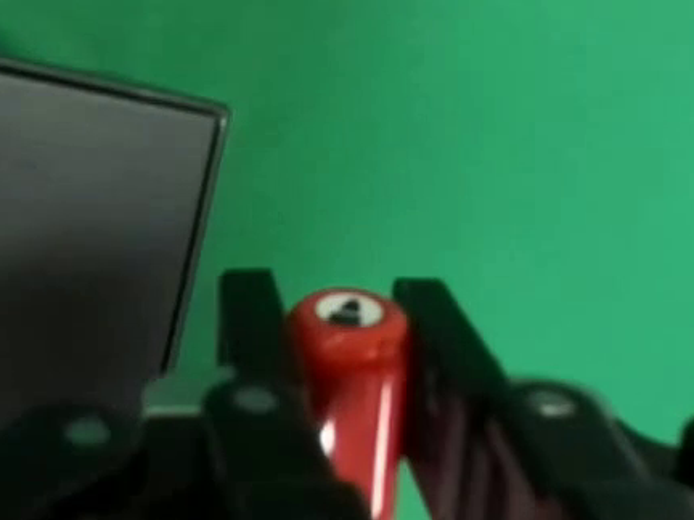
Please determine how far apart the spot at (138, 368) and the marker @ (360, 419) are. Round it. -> 8 cm or so.
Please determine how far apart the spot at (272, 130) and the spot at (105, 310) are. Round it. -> 11 cm or so.
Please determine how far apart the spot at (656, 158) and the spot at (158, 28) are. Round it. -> 17 cm or so.
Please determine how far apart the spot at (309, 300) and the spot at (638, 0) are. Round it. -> 24 cm or so.
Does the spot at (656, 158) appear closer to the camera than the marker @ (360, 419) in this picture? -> No.
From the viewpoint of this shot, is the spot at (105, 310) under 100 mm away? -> No.
